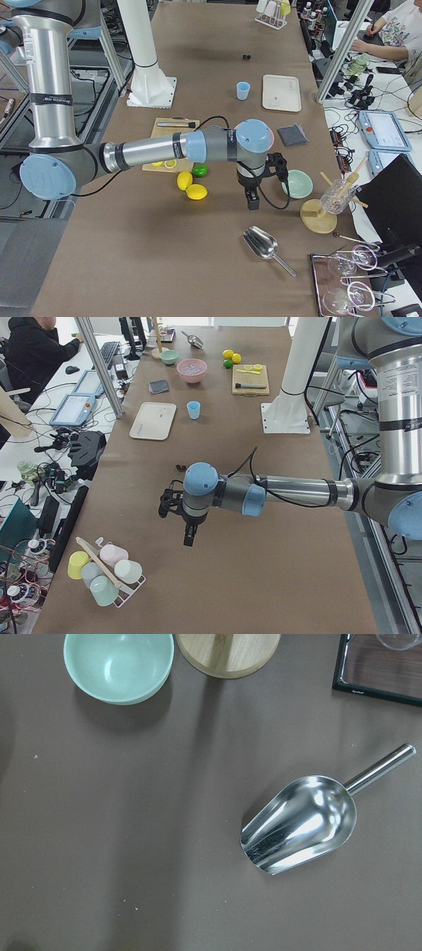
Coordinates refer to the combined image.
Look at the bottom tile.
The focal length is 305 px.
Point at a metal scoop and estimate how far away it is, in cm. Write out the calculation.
Pixel: (299, 826)
Edge pixels: (319, 775), (346, 841)
Size in the image = sqrt((346 - 319)**2 + (841 - 775)**2) = 71 px
Physical size ~ 8.6 cm
Depth = focal length * physical size / size in the image = 305 * 8.6 / 71 = 36.9 cm
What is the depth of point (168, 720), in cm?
42.2
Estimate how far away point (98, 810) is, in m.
0.411
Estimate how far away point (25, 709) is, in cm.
42.2
